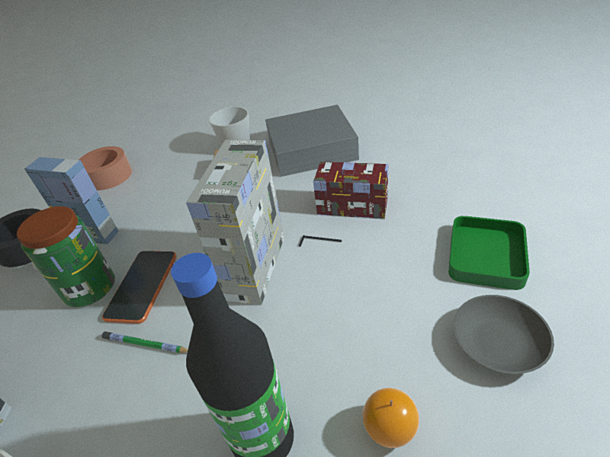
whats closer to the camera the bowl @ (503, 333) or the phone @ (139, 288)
bowl

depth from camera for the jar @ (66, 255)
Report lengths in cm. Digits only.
63.5

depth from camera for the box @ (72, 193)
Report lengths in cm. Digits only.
74.1

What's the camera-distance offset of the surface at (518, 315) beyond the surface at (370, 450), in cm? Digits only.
9.4

